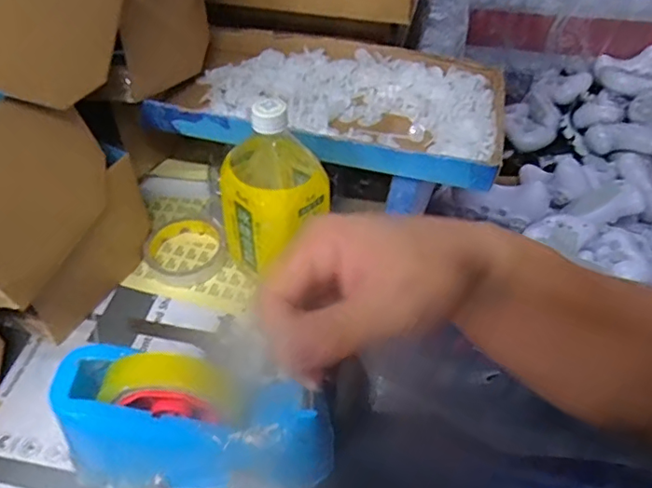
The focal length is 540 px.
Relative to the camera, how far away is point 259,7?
2.118 ft

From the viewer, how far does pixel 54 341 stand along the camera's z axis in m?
0.505

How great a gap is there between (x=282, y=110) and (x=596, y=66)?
89.4 centimetres

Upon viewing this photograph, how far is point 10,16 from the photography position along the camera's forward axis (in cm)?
37.2

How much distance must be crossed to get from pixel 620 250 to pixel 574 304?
0.443 metres

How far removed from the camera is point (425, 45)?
2.389 feet

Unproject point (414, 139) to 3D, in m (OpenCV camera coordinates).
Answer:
(0.092, -0.110, 0.571)

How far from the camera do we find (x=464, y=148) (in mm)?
547

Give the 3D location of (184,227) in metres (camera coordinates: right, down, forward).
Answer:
(-0.164, -0.019, 0.610)

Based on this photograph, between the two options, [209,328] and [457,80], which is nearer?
[209,328]

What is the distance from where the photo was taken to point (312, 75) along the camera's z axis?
0.635 metres

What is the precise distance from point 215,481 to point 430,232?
29.4cm

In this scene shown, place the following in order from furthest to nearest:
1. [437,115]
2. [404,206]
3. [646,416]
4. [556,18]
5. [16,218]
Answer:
[556,18] > [437,115] > [404,206] > [16,218] > [646,416]

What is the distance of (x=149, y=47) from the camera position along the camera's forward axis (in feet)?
1.715

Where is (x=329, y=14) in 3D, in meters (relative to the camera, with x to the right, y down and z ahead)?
(0.004, -0.269, 0.631)

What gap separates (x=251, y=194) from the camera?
18.09 inches

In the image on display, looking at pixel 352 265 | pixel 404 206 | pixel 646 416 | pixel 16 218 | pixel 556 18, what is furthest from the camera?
pixel 556 18

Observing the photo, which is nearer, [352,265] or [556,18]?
[352,265]

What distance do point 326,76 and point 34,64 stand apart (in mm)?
334

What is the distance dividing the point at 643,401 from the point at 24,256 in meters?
0.443

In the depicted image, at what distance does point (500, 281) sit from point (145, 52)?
1.379 feet

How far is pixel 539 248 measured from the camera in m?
0.281

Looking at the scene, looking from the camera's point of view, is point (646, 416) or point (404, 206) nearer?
point (646, 416)
